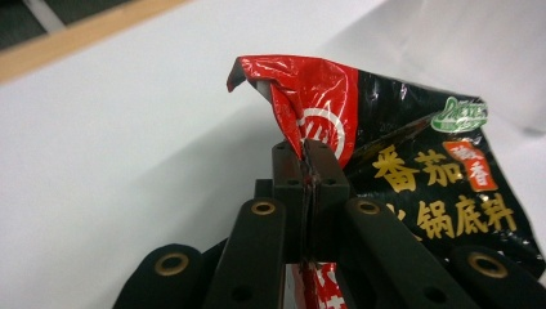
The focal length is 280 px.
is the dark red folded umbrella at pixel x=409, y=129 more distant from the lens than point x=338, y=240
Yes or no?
Not in this picture.
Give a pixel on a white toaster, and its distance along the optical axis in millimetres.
Not found.
